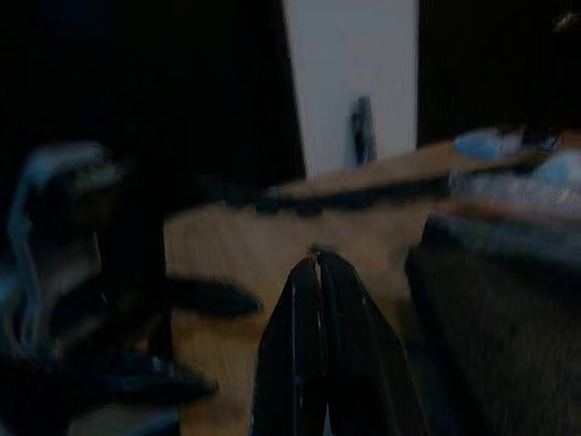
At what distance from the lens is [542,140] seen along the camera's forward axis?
0.54m

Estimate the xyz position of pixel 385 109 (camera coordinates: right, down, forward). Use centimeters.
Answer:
(23.1, -26.2, 92.9)

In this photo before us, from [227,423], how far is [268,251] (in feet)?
0.67

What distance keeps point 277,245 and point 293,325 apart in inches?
12.78

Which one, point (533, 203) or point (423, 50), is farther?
point (423, 50)

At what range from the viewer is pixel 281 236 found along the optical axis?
41.5cm

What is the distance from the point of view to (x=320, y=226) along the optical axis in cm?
42.2

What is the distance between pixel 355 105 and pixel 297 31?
0.22m

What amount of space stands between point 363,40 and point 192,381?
0.86 m

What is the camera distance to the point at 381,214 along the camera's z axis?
42.6 centimetres

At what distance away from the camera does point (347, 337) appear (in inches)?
2.78

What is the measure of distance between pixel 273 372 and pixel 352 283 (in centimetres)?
2.9

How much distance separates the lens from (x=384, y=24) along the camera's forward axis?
85.7 centimetres

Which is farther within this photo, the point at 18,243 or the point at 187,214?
the point at 187,214

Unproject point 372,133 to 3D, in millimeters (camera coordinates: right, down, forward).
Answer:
(192, -196, 898)

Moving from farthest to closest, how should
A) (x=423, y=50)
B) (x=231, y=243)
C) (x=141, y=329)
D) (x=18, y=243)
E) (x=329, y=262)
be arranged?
(x=423, y=50)
(x=231, y=243)
(x=141, y=329)
(x=18, y=243)
(x=329, y=262)

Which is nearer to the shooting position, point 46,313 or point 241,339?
point 46,313

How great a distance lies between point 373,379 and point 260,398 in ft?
0.06

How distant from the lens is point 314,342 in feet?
0.23

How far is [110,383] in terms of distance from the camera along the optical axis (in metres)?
0.17

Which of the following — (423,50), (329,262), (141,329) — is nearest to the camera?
(329,262)

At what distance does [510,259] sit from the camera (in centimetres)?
18.9

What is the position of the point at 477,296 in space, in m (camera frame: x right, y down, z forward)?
(0.081, 0.036, 0.163)
